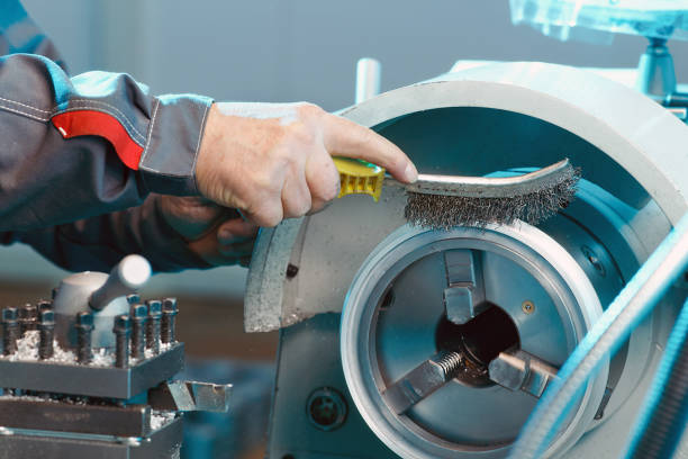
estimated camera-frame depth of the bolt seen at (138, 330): 31 inches
